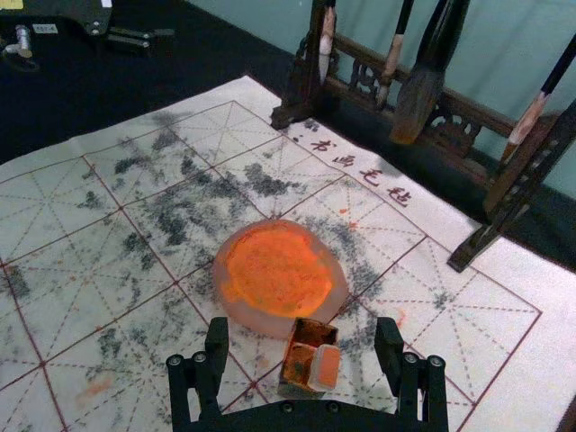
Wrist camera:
From the camera's viewpoint, the closer of the spot at (72, 390) and the spot at (534, 85) is the spot at (72, 390).
A straight line from the spot at (67, 389) to the spot at (144, 224) would be 0.138 m long.
Comparing the spot at (454, 234) and the spot at (472, 342), the more distant object is the spot at (454, 234).
The distance from the camera to the spot at (144, 224) exceeds that to the spot at (67, 389) by 0.092 m.
The direct distance between the spot at (153, 49) and the spot at (454, 234) works out to 0.326 m.
By my estimate, the spot at (153, 49) is 0.330 m from the camera.
The spot at (72, 390) and the spot at (472, 342) sit about 0.269 m from each other.
